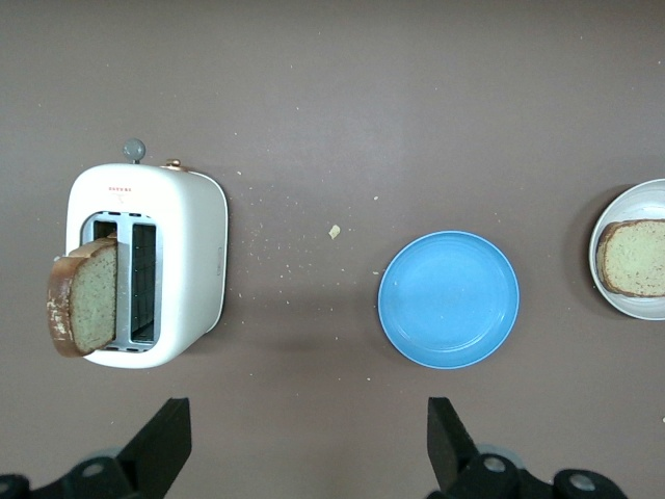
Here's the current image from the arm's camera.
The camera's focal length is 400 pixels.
[request] In the wrist view, how should the gripper be shifted to sit in line with the toaster at 167,212? Tell me briefly.
[reply] You'd go 16.5cm left and 8.3cm up.
[request] Is the toaster at 167,212 still farther away than 60cm along the line the tool tip is pointing? Write 1 for yes and 0 for no.
[reply] 0
[request] Is the slice at 81,281 sitting left or right of the fingertips? Tell me briefly.
[reply] Hmm, left.
[request] Along the approach axis, how far is the slice at 81,281 ahead of the jaws? Tell me briefly.
[reply] Still 20.7cm.
